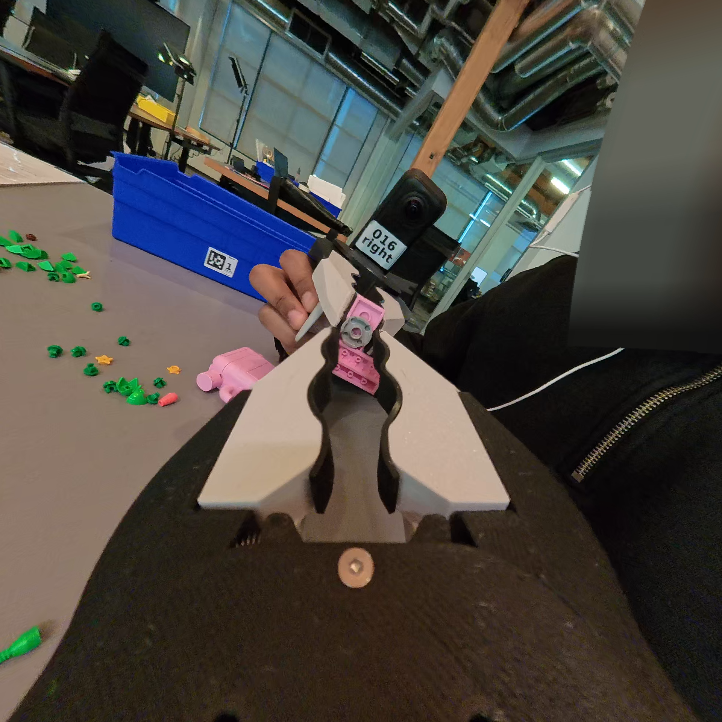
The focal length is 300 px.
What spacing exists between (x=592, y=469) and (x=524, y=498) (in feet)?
0.586

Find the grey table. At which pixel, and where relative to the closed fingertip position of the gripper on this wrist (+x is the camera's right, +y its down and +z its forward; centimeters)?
[97,449], offset (-15.4, 6.6, 2.4)

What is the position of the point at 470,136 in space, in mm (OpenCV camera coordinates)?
(1610, -3294, 4449)

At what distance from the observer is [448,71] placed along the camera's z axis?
130.31 inches

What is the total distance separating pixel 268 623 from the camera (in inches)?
1.73

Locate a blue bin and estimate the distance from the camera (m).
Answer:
(187, 222), 0.405 m

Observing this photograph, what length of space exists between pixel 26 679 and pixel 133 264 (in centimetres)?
39.3

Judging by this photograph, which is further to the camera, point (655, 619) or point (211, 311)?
point (211, 311)

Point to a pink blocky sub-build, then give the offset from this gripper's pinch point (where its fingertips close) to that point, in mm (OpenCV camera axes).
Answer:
[234,373], offset (-108, 25, 106)

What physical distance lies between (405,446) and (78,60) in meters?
4.761

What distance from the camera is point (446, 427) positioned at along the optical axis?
8.2 centimetres

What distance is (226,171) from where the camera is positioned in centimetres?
144.5

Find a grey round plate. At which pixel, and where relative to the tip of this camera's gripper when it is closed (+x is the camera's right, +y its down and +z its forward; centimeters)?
(355,332), offset (-0.3, 0.0, -0.5)

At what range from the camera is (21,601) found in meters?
0.117

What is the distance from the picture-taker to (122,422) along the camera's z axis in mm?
199

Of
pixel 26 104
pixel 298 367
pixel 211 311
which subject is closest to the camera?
pixel 298 367

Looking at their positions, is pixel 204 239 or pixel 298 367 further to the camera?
pixel 204 239

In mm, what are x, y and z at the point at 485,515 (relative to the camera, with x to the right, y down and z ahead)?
(25, 32, 62)

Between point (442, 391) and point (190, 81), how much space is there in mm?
4176

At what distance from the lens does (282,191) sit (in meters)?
1.525

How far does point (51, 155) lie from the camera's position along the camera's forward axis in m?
1.570
